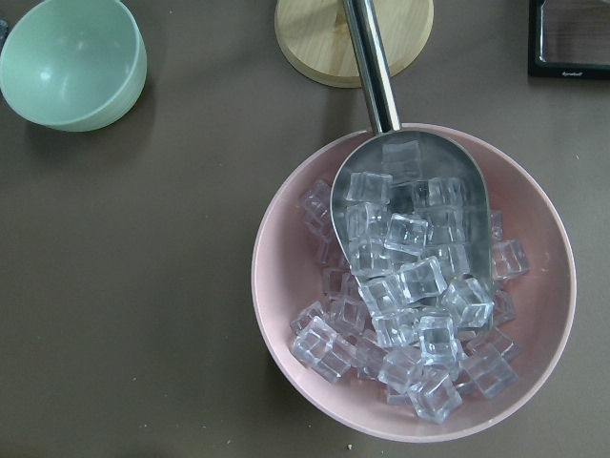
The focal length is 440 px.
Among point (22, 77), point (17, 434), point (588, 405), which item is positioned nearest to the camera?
point (588, 405)

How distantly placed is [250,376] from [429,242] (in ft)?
0.619

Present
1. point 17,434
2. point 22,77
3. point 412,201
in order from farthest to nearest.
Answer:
1. point 22,77
2. point 17,434
3. point 412,201

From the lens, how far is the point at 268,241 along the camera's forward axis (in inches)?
11.87

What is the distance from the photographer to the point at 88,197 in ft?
1.377

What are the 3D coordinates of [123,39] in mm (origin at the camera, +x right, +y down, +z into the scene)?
(-174, -179, 420)

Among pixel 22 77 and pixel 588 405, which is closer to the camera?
pixel 588 405

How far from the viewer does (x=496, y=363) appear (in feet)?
0.921

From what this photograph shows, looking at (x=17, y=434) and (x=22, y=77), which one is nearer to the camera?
(x=17, y=434)

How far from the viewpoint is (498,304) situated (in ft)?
1.041

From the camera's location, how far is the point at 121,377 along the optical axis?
38.0cm

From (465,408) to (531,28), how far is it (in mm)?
335

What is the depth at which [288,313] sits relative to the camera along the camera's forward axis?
32.3 centimetres

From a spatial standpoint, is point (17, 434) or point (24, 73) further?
point (24, 73)

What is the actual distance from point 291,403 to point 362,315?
0.108 m

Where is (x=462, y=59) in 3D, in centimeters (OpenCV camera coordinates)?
(14.4, -15.4, 40.5)

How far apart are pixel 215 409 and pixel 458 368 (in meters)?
0.201

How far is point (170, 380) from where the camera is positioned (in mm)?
375

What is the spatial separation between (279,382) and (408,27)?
335 mm

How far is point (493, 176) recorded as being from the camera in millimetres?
303

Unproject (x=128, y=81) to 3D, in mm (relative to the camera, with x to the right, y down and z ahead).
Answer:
(-152, -125, 376)

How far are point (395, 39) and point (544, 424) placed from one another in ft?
1.130

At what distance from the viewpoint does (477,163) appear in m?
0.299
